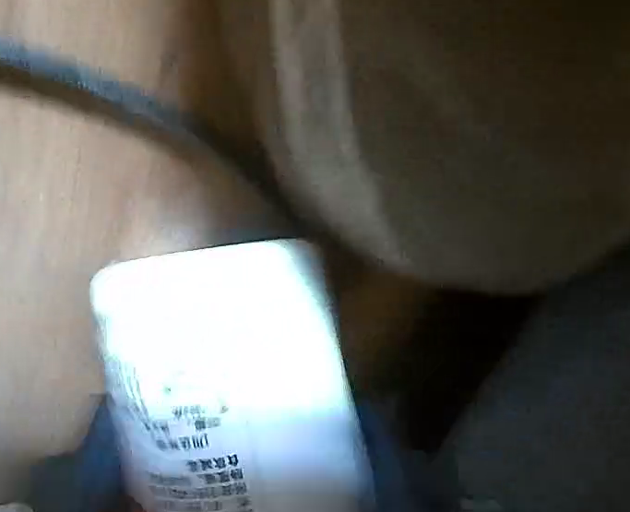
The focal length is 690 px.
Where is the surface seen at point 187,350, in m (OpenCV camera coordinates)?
(-0.019, 0.014, 0.091)

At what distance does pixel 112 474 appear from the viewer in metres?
0.079

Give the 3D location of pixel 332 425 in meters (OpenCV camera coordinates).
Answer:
(0.003, 0.024, 0.085)

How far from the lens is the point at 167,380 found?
0.296 ft

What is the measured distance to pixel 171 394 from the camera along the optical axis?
0.293ft

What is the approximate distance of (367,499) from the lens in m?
0.083

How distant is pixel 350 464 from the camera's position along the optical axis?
8.2 cm

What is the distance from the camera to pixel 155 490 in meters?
0.079

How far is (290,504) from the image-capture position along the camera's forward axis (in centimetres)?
7.7

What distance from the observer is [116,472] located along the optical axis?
8.0 cm

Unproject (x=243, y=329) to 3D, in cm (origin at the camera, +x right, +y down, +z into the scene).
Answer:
(-1.1, 1.1, 9.3)

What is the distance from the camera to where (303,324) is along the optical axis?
98 millimetres
